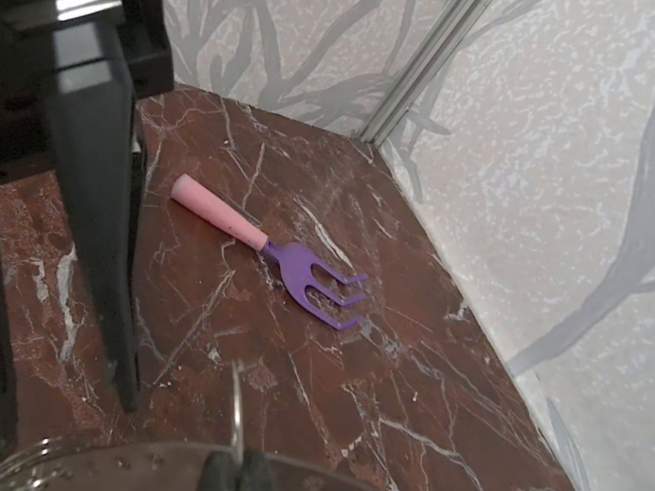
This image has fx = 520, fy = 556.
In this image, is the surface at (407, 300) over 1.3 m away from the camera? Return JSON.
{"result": false}

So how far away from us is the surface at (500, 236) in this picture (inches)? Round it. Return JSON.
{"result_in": 28}

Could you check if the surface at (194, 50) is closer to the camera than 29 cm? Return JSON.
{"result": false}

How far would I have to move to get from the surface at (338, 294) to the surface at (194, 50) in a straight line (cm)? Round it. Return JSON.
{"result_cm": 38}

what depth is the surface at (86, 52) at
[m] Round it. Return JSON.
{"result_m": 0.11}

